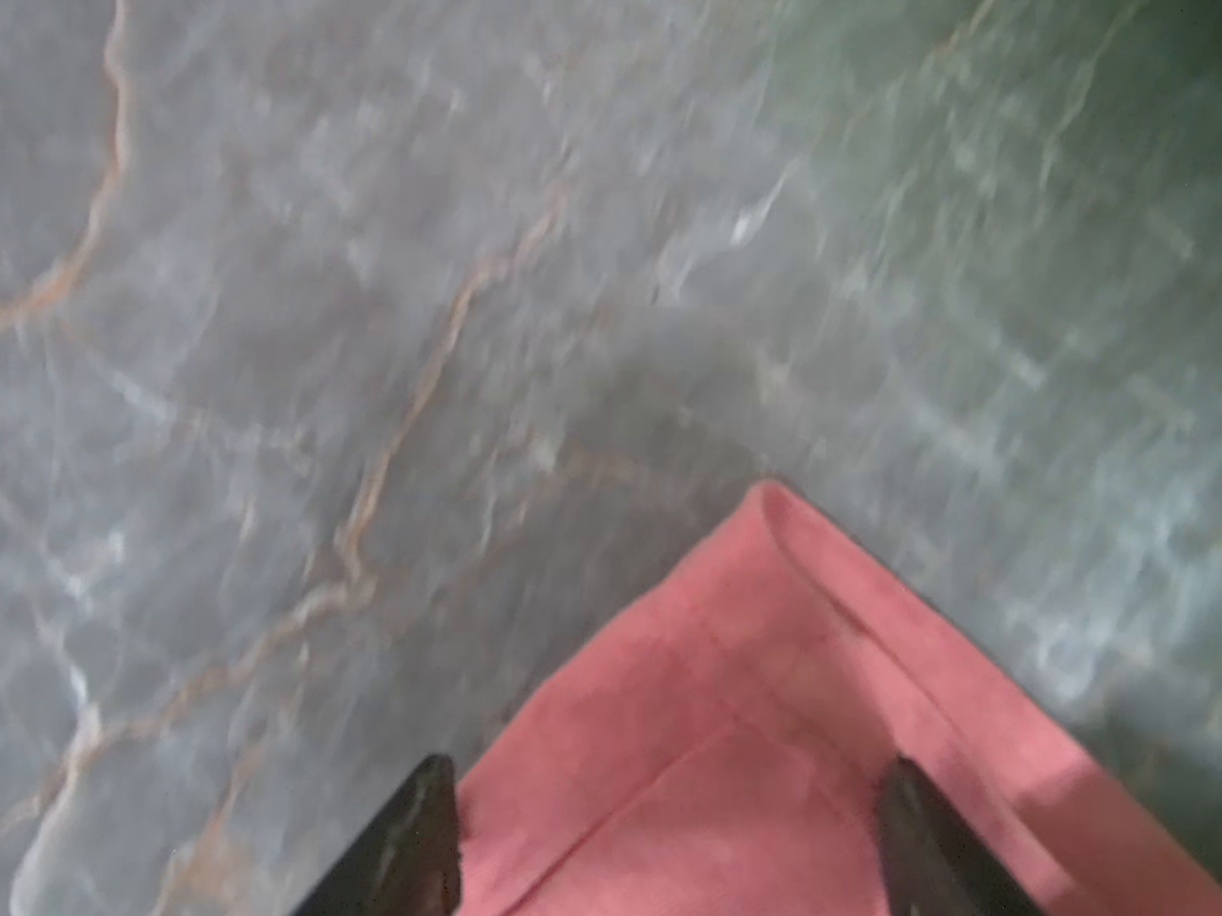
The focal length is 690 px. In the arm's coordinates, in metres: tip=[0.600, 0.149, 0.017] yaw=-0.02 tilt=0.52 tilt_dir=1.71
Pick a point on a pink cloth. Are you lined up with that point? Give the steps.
Pink cloth: pixel (666, 807)
Spot straight below the gripper: (665, 776)
Offset right in the picture ≈ 0.000 m
Offset up in the picture ≈ -0.004 m
Picture right, in the arm's axes = (cos(yaw), sin(yaw)) = (cos(-0.02), sin(-0.02)) = (1.000, -0.020)
Picture up, in the arm's axes = (-sin(yaw), cos(yaw)) = (0.020, 1.000)
Move = offset right × picture right + offset up × picture up = 0.000 × (1.000, -0.020) + (-0.004) × (0.020, 1.000) = (0.000, -0.004) m
Goal = tip + move = (0.600, 0.149) + (0.000, -0.004) = (0.600, 0.145) m
Length of the move = √(0.000² + (-0.004)²) = 0.004 m
Lined up (within 0.02 m)? 0.004 < 0.02, so yes
